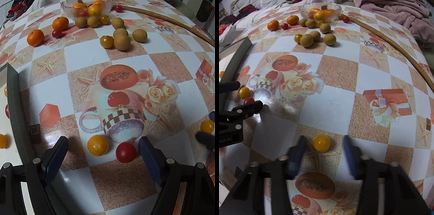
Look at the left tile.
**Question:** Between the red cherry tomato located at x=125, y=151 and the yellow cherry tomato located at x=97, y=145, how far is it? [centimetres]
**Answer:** Close to 2.8 centimetres.

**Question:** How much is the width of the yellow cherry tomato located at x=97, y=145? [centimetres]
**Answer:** I'd estimate 2.1 centimetres.

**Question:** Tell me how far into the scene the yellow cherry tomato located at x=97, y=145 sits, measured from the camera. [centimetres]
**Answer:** Looks like 10.4 centimetres.

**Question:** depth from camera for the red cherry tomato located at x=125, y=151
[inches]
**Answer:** It's roughly 4.0 inches from the lens.

